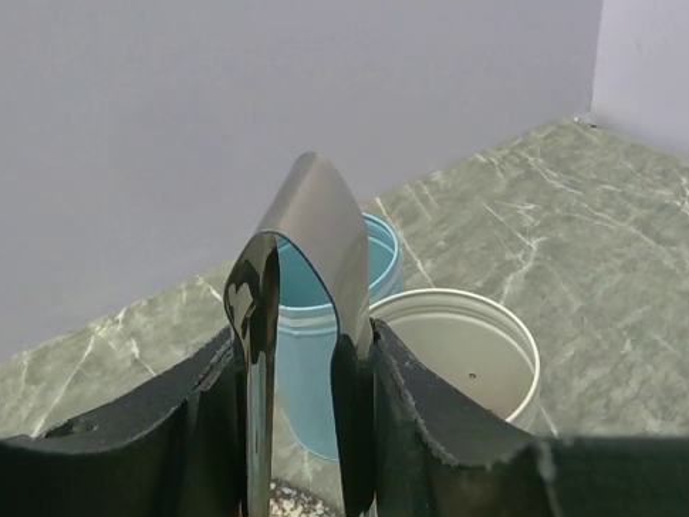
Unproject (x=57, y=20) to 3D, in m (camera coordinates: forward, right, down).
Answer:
(0.459, -0.241, -0.199)

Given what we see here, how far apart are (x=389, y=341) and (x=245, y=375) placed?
0.107ft

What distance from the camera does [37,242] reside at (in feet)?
1.75

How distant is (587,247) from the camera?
57.1 cm

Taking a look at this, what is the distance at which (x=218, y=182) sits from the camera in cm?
59.8

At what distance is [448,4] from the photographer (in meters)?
0.64

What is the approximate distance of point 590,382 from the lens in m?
0.44

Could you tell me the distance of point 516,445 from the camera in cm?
7.0

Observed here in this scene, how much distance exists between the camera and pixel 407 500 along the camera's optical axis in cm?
7.0

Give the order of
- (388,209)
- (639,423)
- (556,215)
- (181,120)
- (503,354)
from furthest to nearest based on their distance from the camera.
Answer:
(388,209) > (556,215) > (181,120) > (639,423) > (503,354)

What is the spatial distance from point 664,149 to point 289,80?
1.567 feet

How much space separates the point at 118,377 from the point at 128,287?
0.12 metres

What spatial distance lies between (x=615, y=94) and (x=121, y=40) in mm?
654

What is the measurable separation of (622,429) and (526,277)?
18.1cm

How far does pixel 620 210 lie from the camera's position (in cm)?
61.4

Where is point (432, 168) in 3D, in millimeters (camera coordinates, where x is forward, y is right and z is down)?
(738, 116, -119)

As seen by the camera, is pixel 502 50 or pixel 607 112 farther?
pixel 607 112

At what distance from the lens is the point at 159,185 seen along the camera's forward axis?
0.57 metres

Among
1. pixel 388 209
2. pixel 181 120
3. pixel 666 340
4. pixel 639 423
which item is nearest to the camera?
pixel 639 423

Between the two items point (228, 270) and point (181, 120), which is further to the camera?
point (228, 270)

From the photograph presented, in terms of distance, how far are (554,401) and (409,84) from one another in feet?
1.31

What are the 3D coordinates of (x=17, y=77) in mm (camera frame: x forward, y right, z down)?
(463, -277, -154)

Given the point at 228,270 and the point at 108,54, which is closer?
the point at 108,54
